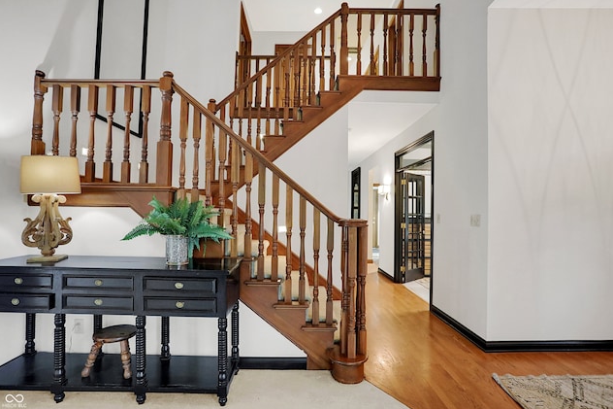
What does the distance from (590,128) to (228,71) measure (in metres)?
4.32

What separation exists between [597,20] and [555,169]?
57.7 inches

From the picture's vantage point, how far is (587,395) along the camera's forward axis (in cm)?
221

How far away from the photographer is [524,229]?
301 centimetres

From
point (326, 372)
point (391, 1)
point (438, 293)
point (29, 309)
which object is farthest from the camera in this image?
point (391, 1)

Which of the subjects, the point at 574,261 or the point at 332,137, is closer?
the point at 574,261

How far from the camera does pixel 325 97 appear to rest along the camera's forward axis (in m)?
4.05

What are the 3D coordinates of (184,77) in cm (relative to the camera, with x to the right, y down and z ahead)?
(-175, -183, 469)

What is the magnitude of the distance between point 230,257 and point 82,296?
963 millimetres

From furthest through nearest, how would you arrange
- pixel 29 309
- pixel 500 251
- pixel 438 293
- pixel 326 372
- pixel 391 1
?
pixel 391 1, pixel 438 293, pixel 500 251, pixel 326 372, pixel 29 309

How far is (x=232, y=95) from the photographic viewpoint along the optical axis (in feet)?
13.2

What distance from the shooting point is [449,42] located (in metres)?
3.85

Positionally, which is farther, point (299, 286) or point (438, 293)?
point (438, 293)

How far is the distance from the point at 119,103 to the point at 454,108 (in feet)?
12.4

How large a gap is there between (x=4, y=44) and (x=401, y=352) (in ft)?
13.2

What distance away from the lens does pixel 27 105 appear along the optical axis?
2480mm

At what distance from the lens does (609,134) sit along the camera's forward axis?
3052mm

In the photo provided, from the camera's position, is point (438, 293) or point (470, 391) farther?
point (438, 293)

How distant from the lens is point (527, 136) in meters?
3.02

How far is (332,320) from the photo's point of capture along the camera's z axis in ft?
8.22

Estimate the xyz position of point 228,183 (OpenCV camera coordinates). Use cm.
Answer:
(-88, -24, 367)

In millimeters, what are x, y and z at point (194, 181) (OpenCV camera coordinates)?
(-857, -178, 2492)

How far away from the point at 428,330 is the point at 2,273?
3.63 meters
